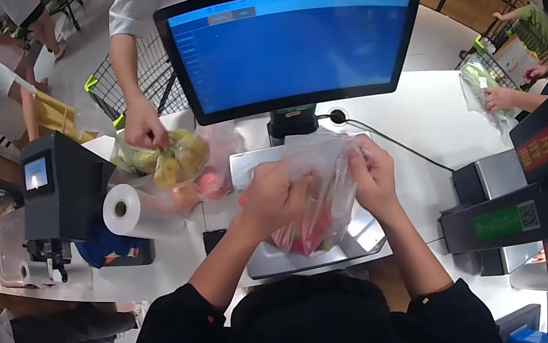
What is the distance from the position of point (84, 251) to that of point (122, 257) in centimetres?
12.4

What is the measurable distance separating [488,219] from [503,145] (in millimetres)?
512

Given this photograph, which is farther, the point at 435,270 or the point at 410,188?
the point at 410,188

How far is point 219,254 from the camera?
351 millimetres

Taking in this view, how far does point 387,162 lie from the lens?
304mm

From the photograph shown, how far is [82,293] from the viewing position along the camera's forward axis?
2.097 feet

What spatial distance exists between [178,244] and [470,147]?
100.6cm

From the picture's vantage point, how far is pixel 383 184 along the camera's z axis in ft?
1.012

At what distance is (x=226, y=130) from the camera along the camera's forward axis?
64.4cm

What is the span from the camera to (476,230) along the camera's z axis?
0.501 m

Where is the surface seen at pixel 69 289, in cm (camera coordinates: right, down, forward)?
(-70.5, 38.2, 63.9)

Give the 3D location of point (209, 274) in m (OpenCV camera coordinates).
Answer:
(-0.094, 0.145, 0.356)

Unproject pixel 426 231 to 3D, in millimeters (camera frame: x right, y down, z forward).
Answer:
(444, 177, 683)

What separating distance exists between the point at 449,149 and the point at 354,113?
1.157ft

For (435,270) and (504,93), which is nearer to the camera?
(435,270)

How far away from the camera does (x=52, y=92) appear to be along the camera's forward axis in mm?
1281

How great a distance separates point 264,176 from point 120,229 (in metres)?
0.403

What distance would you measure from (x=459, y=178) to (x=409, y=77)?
0.414m

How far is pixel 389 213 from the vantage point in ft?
1.065

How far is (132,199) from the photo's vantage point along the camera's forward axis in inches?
20.66
